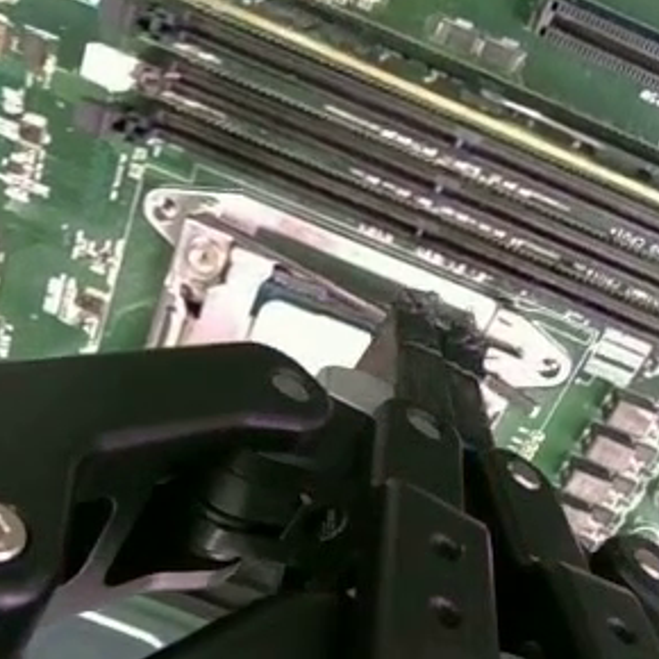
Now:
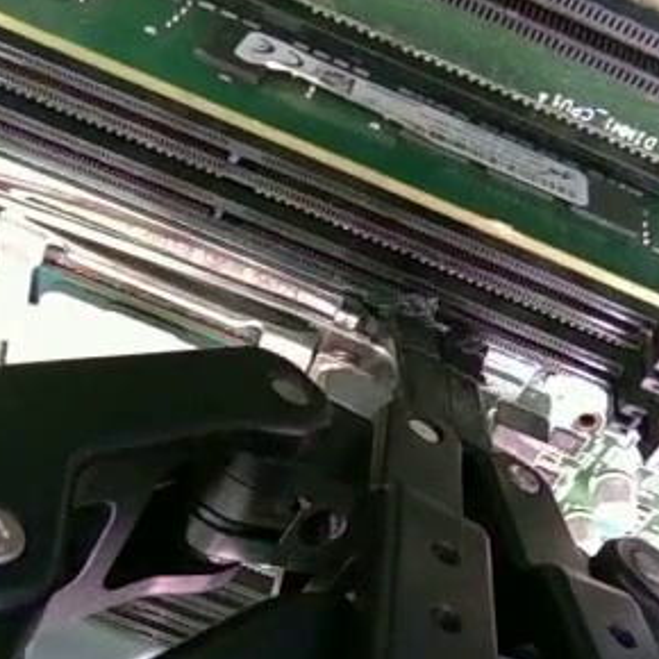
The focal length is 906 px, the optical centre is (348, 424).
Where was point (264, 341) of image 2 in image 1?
hidden
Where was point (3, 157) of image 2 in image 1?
[245, 196]
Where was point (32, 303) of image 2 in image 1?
[252, 314]
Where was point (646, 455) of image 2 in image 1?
out of view
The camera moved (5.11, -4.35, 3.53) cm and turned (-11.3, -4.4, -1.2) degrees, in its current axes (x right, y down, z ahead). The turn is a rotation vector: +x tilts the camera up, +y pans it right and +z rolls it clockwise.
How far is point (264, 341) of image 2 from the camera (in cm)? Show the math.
Match in image 1: hidden, so can't triangulate
Estimated depth ≈ 15.8 cm
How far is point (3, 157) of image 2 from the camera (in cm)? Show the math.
Match in image 1: (245, 196)
Lens distortion: small
Without the rotation = (245, 196) rotated by (11.3, 4.4, 1.2) degrees = (317, -6)
Shift in x = 317 − 3 = 314 px
Pixels from centre = 317 − 348 = -31 px
Depth = (focal length × move right − pixels from centre × move ahead) / shift = (906 × 5.11 − (-31) × 3.53) / 314 = (4629.66 − (-109.43)) / 314 = 4739.09 / 314 = 15.1 cm
